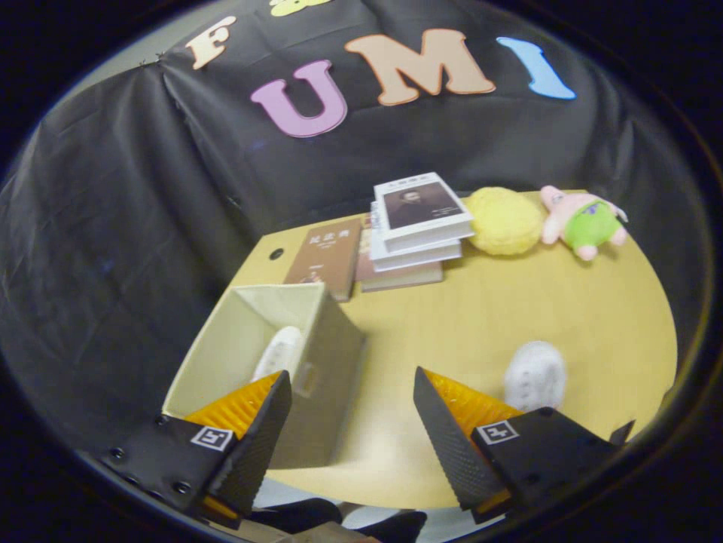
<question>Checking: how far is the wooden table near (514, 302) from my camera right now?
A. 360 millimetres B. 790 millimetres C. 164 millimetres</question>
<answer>A</answer>
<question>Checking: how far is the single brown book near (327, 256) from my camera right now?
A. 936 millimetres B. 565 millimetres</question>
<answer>B</answer>
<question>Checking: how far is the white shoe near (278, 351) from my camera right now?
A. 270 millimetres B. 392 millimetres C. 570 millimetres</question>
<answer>B</answer>
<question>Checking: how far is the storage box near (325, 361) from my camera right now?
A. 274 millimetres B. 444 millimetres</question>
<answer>A</answer>
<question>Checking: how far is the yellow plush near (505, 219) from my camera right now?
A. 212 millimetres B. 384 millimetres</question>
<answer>B</answer>
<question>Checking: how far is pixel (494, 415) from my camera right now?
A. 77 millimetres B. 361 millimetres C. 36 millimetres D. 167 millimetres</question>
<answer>A</answer>
